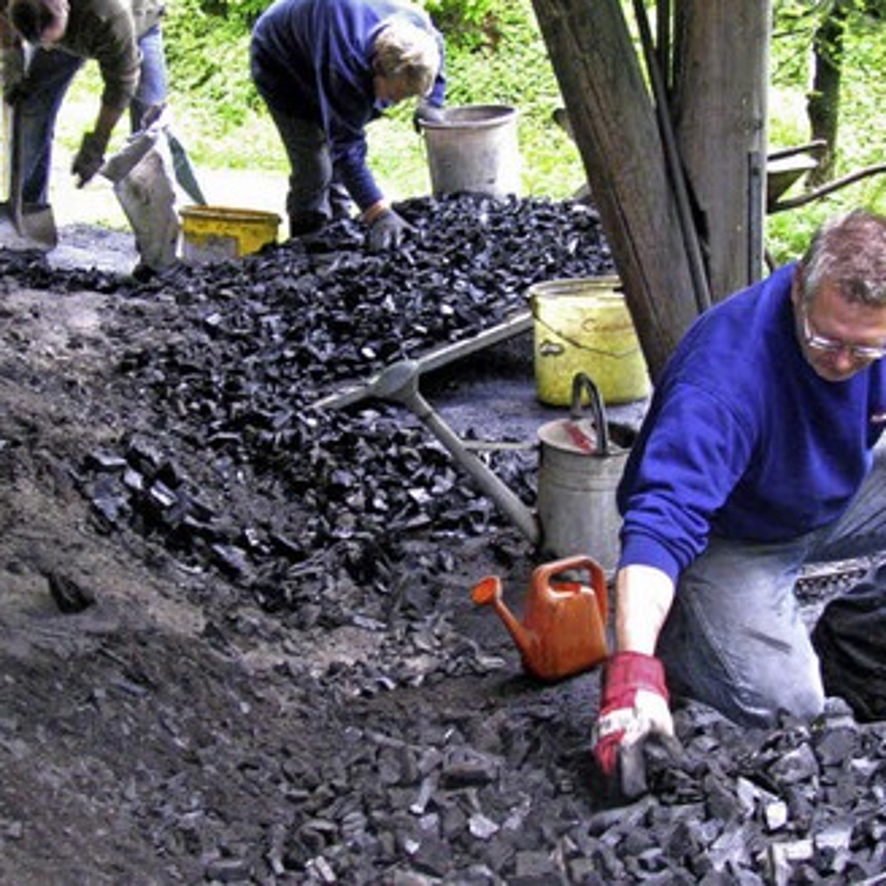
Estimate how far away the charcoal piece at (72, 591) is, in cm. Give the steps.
Endpoints: (44, 571), (92, 606)
Physical size: about 15.6 cm
Apparent size = sqrt((92 - 44)^2 + (606 - 571)^2) = 59 px
Focal length: about 1710 px
Distance from the camera = focal length * physical size / apparent size = 1710 * 15.6 / 59 = 452.1 cm
